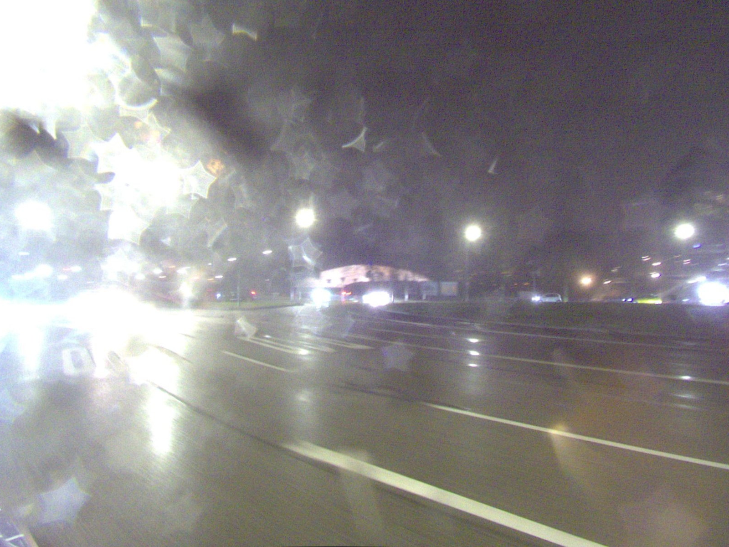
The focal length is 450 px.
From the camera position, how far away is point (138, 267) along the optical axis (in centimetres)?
3685

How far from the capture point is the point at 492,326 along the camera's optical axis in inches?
645

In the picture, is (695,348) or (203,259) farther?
(203,259)

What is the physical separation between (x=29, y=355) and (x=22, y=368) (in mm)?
2128

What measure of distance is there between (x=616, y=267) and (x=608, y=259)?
1.79 metres

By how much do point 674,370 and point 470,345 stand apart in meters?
4.25

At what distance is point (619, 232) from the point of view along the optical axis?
2734 inches

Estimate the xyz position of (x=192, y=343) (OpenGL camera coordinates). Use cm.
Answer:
(-466, -182, -1202)

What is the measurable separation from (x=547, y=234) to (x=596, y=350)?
6599 centimetres

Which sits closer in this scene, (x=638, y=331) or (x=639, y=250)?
(x=638, y=331)

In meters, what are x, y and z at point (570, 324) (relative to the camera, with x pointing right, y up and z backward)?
(6.56, -1.60, -15.01)

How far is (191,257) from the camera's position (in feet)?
171

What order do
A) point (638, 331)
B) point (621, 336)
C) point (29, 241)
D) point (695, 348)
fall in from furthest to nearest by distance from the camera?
point (29, 241) > point (638, 331) > point (621, 336) > point (695, 348)

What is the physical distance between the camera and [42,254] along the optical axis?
55.9 meters

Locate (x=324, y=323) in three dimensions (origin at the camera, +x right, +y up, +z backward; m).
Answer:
(-1.63, -1.95, -18.03)

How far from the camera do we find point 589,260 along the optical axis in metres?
67.3

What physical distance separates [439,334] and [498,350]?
3531 millimetres

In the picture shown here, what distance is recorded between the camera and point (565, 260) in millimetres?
70566

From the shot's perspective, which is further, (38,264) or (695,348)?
(38,264)

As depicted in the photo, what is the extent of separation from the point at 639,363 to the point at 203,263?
50.0 metres

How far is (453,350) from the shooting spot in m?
10.6

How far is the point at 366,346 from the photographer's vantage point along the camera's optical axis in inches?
436

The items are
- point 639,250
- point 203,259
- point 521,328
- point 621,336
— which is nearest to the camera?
point 621,336
